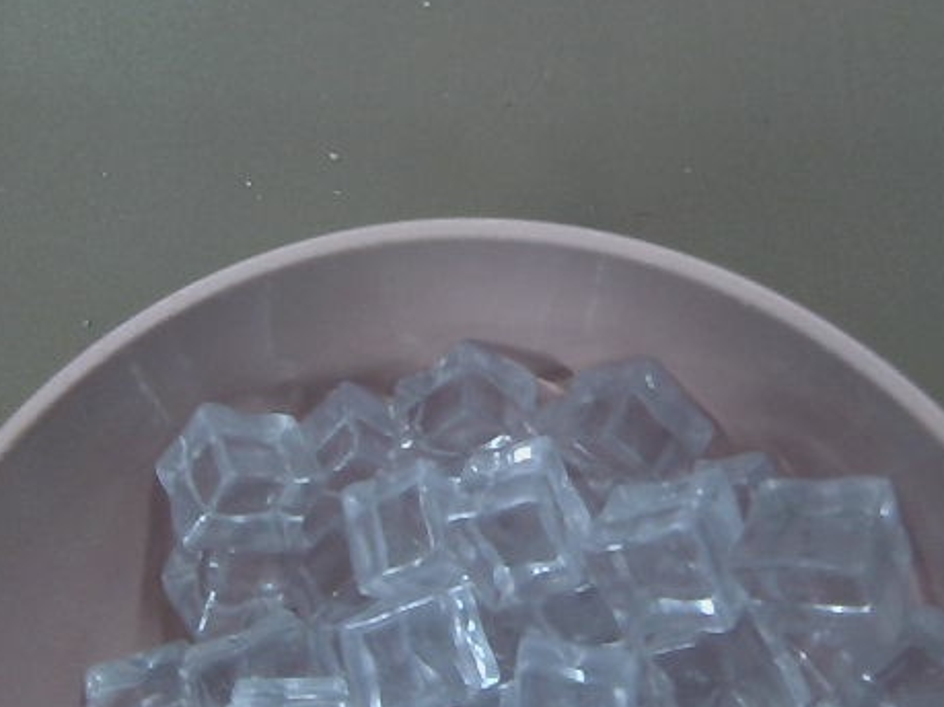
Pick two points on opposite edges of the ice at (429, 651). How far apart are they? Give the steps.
True size ≈ 2.7 cm
Edges: (348, 679), (484, 633)
Size in pixels = √((484 − 348)² + (679 − 633)²) = 144 px
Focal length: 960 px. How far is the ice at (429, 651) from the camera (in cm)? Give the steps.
Depth = focal length × true size / size in pixels = 960 × 2.7 / 144 = 18.0 cm
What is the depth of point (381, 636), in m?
0.178
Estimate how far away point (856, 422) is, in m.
0.155
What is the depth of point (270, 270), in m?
0.154
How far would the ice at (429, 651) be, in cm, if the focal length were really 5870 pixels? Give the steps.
Depth = focal length × true size / size in pixels = 5870 × 2.7 / 144 = 110.1 cm
